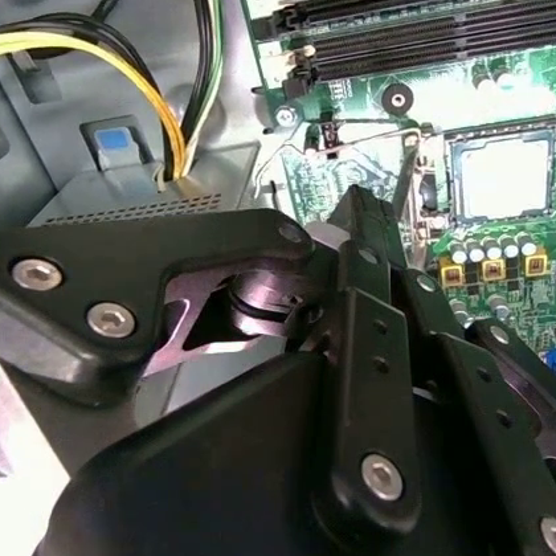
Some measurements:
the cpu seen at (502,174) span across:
3.8 centimetres
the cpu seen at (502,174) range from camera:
20.5 centimetres
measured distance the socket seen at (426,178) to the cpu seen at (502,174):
2.9 centimetres
